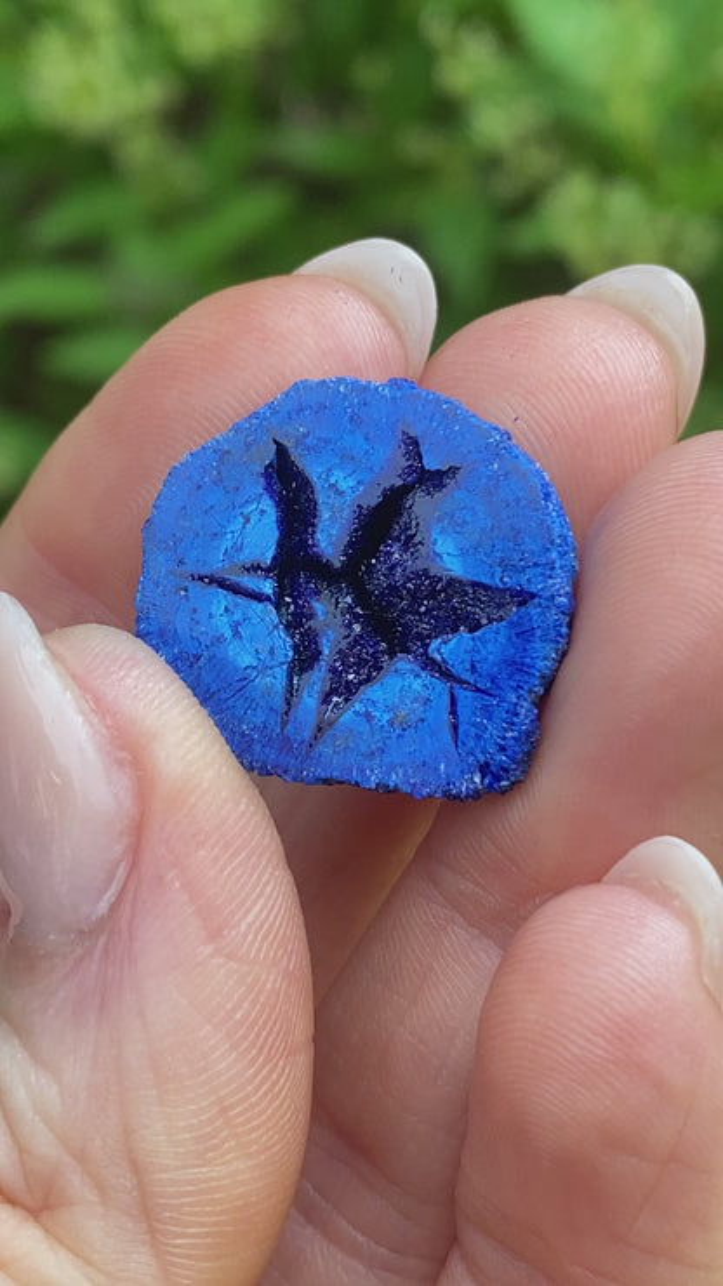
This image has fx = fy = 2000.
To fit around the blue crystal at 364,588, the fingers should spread 0.024 m.
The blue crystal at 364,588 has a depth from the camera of 0.112 m.
